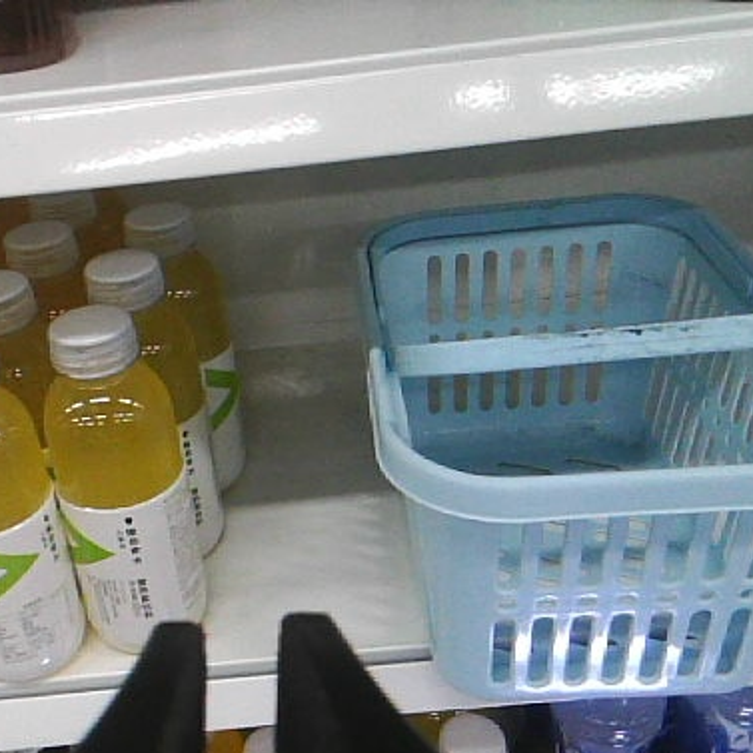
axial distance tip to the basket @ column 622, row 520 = 25 cm
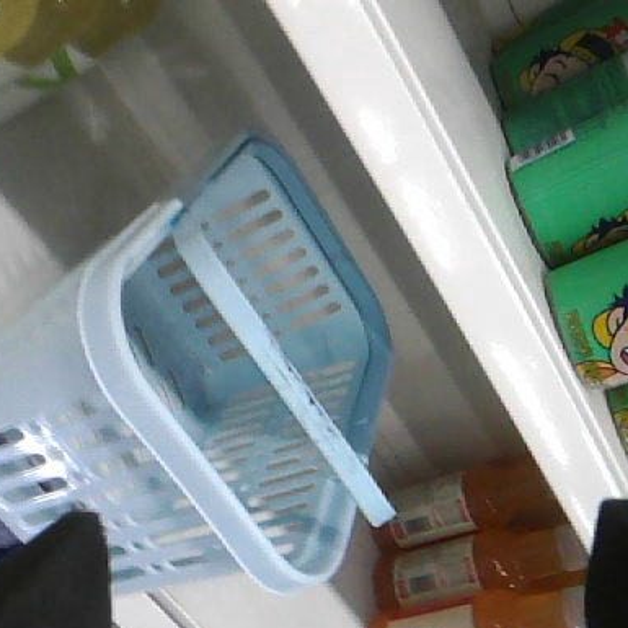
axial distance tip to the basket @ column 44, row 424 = 24 cm
